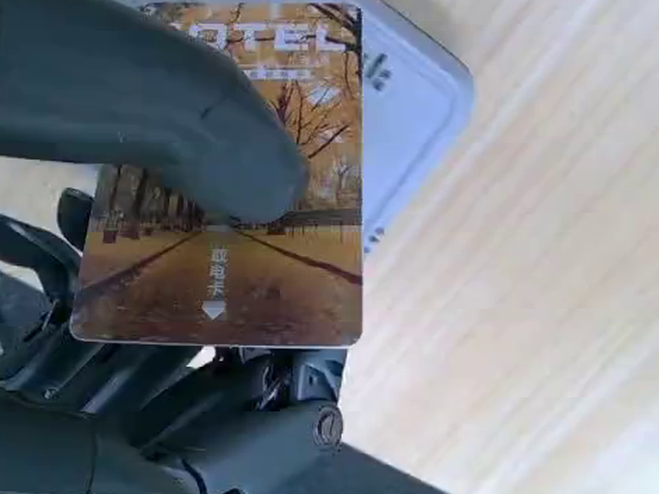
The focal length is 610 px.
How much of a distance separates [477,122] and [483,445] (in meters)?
0.145

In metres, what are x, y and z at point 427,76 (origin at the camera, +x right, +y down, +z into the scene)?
(0.027, -0.048, 0.178)

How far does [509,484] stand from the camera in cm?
28.3

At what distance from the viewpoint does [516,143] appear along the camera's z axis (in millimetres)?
218

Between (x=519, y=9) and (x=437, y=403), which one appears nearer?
(x=519, y=9)

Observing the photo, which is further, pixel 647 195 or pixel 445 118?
pixel 647 195

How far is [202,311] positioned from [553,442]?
0.210m

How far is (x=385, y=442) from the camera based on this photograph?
26.6 centimetres

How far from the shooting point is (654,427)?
0.911 ft

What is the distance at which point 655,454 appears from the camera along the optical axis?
11.21 inches

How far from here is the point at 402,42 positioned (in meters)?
0.173

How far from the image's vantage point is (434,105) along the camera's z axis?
0.595ft

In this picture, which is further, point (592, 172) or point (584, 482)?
point (584, 482)

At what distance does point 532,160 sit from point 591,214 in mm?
34

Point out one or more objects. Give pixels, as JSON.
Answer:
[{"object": "card", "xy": [232, 223]}]

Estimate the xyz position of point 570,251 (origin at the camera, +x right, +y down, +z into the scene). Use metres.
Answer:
(0.091, 0.002, 0.238)

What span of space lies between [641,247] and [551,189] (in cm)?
4.6

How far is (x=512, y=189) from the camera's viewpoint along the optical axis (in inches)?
8.85
